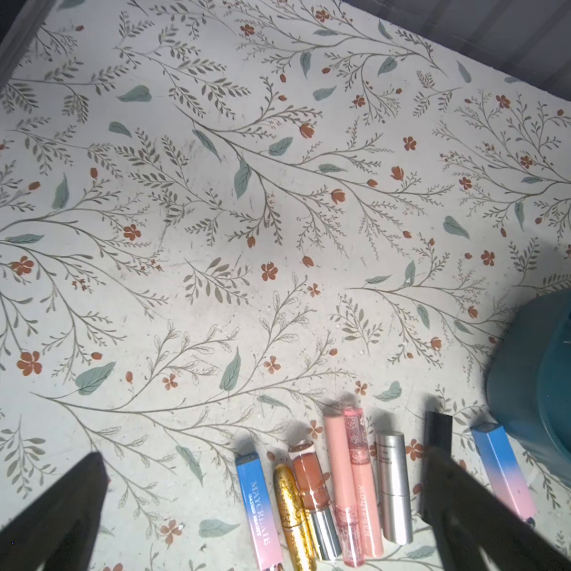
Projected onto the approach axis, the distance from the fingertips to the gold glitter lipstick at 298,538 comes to 7.3 centimeters.
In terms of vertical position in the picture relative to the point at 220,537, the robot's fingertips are further up.
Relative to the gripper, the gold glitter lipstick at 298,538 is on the right.
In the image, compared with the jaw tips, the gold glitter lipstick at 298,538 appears lower.
